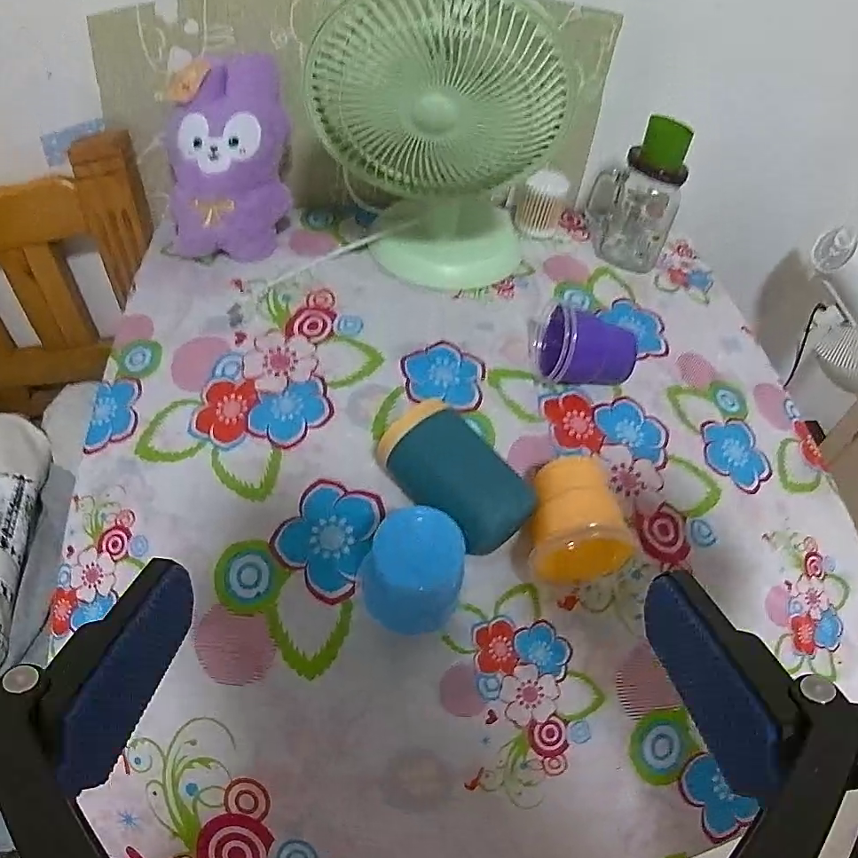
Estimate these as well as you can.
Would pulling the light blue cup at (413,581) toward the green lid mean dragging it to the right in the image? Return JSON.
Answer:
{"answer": "yes"}
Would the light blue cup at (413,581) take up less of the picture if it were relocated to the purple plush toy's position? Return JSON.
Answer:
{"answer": "yes"}
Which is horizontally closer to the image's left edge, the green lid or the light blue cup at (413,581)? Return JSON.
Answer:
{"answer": "the light blue cup"}
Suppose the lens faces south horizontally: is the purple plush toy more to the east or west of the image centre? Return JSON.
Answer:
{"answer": "east"}
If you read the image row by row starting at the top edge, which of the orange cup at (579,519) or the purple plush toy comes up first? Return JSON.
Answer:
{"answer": "the purple plush toy"}
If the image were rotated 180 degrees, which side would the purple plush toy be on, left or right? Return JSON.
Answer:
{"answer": "right"}
